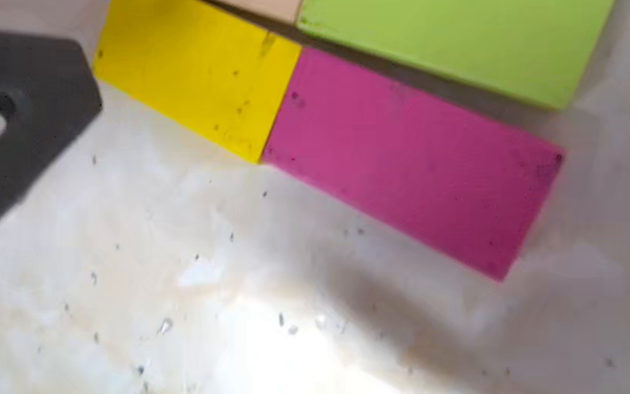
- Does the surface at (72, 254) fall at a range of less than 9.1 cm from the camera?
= no
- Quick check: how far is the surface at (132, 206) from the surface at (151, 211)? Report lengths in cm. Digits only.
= 0.7
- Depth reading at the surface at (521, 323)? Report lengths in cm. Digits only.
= 13.0
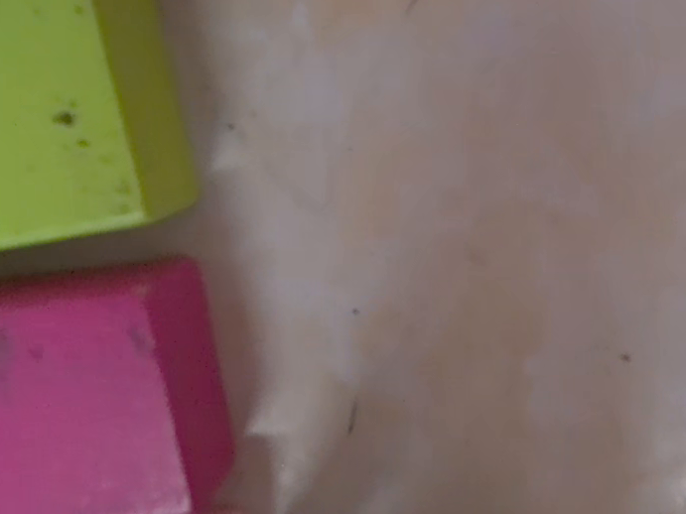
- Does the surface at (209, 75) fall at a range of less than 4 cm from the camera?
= no
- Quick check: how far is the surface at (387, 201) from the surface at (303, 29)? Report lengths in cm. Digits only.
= 2.2
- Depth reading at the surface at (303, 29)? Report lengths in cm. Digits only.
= 8.4
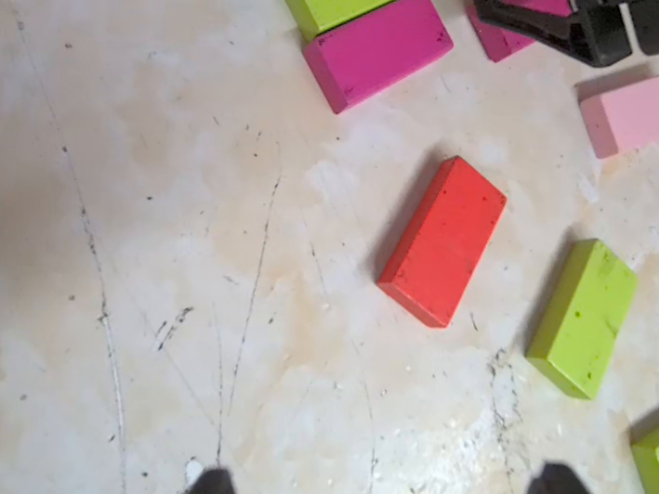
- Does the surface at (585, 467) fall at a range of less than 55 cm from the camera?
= yes
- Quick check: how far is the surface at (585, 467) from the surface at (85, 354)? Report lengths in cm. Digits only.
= 20.9
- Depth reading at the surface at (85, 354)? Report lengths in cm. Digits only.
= 21.7
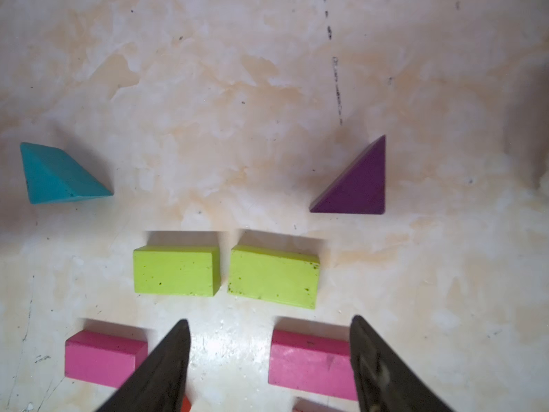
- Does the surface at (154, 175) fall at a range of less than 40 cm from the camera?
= yes
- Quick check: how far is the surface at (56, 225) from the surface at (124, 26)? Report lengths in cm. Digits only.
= 15.8
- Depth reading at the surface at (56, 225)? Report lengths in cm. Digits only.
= 18.7
